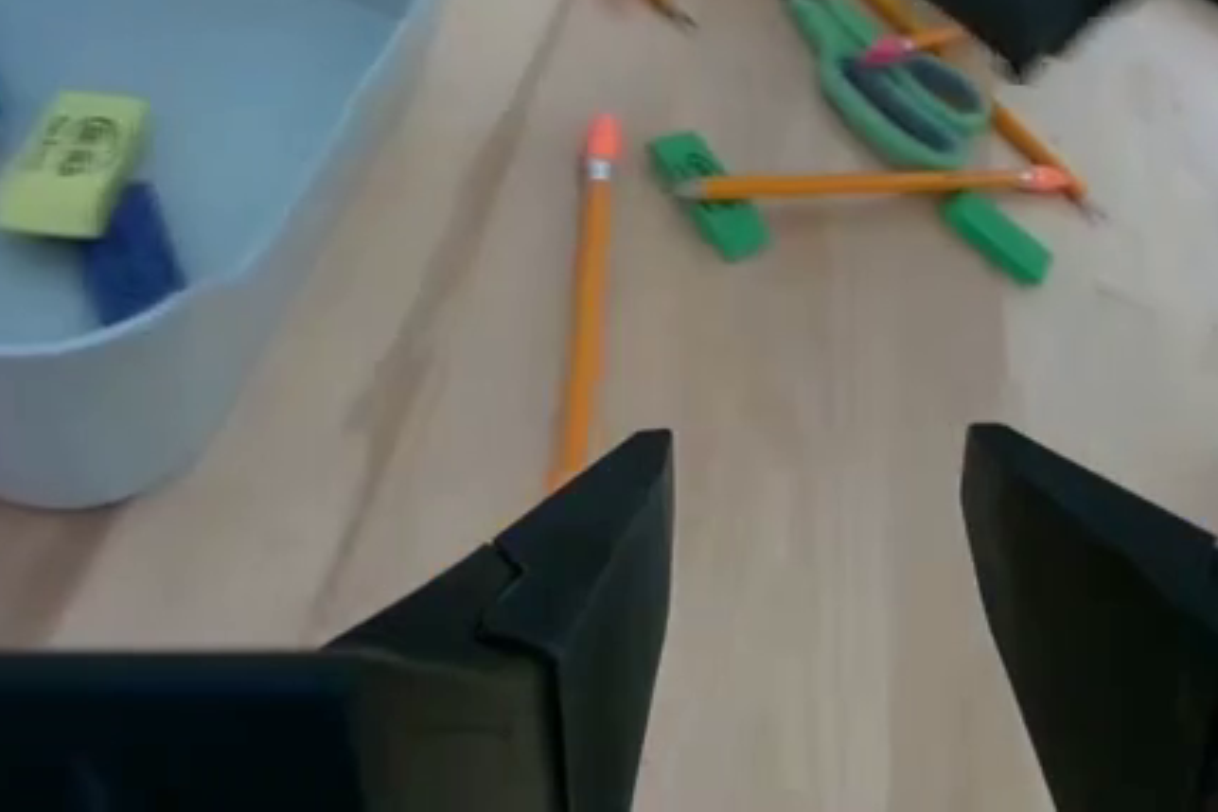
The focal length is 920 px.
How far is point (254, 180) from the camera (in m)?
0.247
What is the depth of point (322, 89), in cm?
27.2
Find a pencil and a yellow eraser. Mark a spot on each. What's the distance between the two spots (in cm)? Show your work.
Pencil: pixel (606, 134), depth ≈ 30.3 cm
Yellow eraser: pixel (63, 177), depth ≈ 21.2 cm
Gap across the image ≈ 11.8 cm
Depth gap = 30.3 − 21.2 = 9.1 cm
Distance = √(gap across the image² + depth gap²) = √(11.8² + 9.1²) = 14.9 cm
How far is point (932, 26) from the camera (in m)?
0.438
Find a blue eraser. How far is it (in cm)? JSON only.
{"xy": [134, 276], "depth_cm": 21.1}
